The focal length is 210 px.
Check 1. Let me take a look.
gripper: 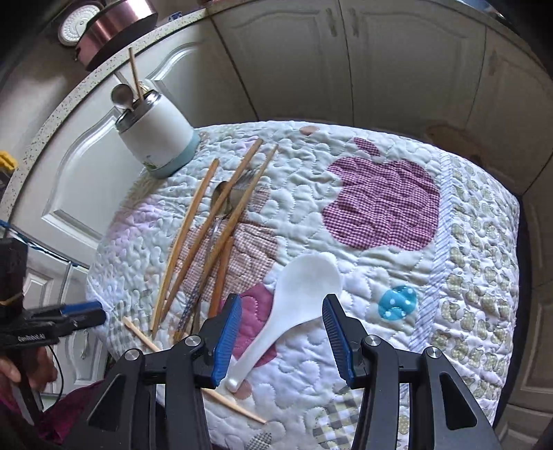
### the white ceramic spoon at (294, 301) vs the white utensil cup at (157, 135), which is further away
The white utensil cup.

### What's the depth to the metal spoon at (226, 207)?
22.8 centimeters.

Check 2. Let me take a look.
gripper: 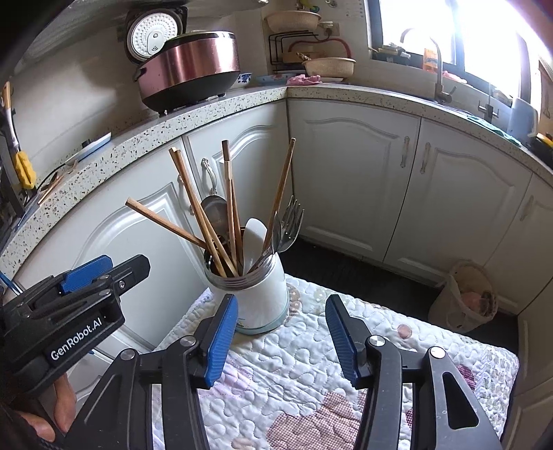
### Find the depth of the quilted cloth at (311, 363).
25.3 centimeters.

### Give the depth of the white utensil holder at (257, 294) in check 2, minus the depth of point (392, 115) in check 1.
-38.4 centimeters.

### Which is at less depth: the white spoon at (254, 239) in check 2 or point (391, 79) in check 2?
The white spoon at (254, 239) in check 2.

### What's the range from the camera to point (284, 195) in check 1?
22.4 centimeters.

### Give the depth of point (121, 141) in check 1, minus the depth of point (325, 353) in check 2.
13.7 centimeters.

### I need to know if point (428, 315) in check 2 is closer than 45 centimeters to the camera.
No.

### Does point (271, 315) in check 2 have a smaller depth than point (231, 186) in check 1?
No.

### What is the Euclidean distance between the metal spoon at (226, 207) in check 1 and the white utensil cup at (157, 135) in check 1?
16.3 centimeters.

